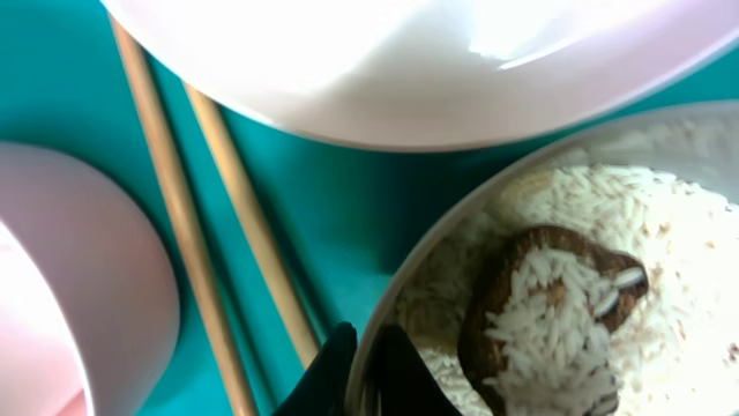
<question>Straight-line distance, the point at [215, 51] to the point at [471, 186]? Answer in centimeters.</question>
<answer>Around 7.5 cm, point to point.</answer>
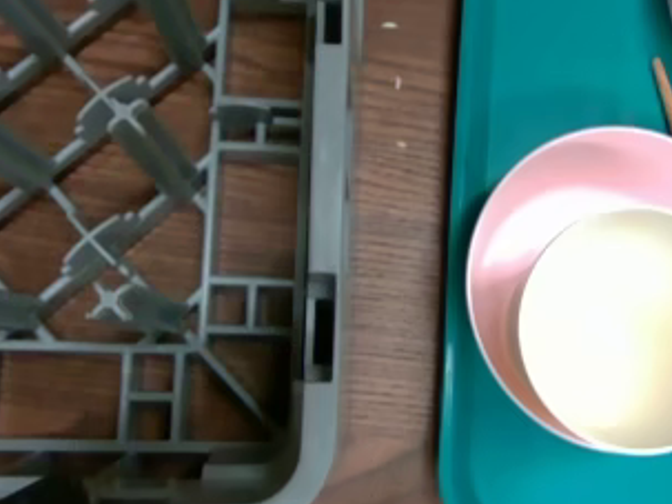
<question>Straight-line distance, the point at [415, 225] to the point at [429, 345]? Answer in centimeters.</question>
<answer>Around 5.1 cm, point to point.</answer>
